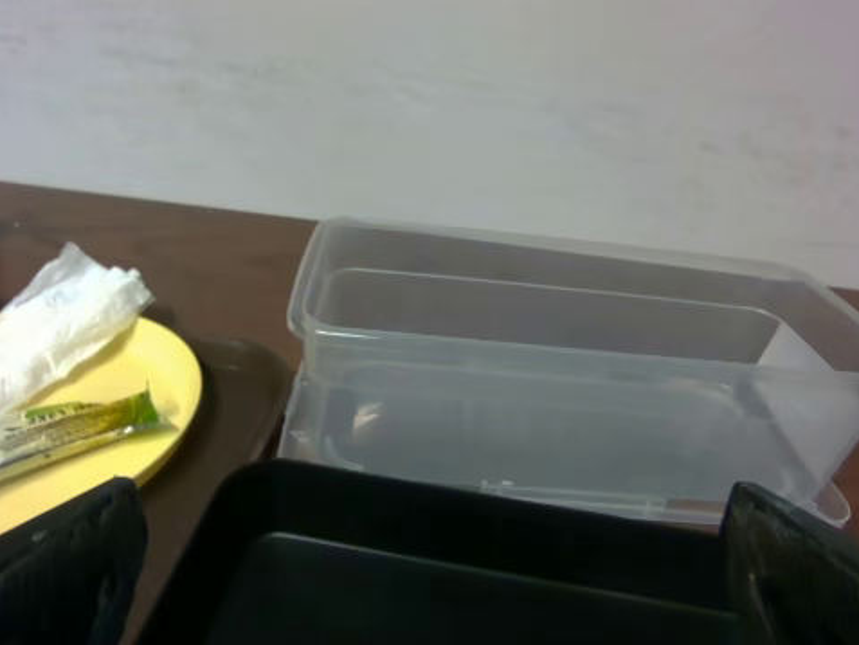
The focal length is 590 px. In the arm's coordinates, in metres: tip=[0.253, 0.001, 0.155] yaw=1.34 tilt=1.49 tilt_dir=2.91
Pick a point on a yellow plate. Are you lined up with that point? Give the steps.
Yellow plate: pixel (148, 357)
Spot straight below the gripper: below the image
Offset right in the image: about -0.164 m
Offset up in the image: about 0.237 m
Image right, in the arm's axes = (cos(yaw), sin(yaw)) = (cos(1.34), sin(1.34)) = (0.229, 0.973)
Image up, in the arm's axes = (-sin(yaw), cos(yaw)) = (-0.973, 0.229)
Move = offset right * image right + offset up * image up = -0.164 * (0.229, 0.973) + 0.237 * (-0.973, 0.229) = (-0.268, -0.105) m
New position = tip + move = (0.253, 0.001) + (-0.268, -0.105) = (-0.015, -0.104) m
Distance to move = sqrt((-0.268)^2 + (-0.105)^2) = 0.288 m
Lined up (within 0.02 m)? 0.288 >= 0.02, so no
